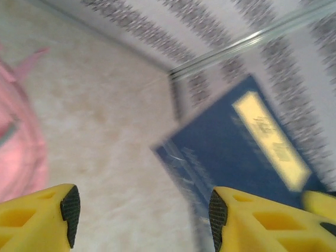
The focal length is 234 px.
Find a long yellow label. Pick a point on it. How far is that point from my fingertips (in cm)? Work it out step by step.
Where the fingertips would meet: pixel (144, 197), depth ≈ 9.4 cm
Long yellow label: pixel (267, 139), depth ≈ 20.3 cm
Forward = object depth - fingertip depth = 20.3 - 9.4 = 10.9 cm
Right of the fingertips ≈ 10.9 cm
Down from the fingertips ≈ -1.0 cm
Total distance = √(forward² + right² + down²) = √(10.9² + 10.9² + (-1.0)²) = 15.4 cm
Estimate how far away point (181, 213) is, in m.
0.672
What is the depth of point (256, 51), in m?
0.744
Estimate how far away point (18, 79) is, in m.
0.414
